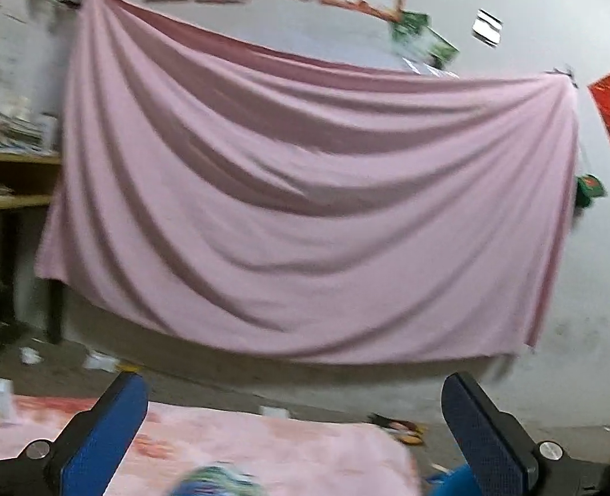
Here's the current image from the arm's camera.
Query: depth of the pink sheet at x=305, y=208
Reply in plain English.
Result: It's roughly 103.4 centimeters from the lens.
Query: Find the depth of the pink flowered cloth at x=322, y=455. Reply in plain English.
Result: About 29.9 centimeters.
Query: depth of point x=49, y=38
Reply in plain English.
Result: Somewhere near 93.1 centimeters.
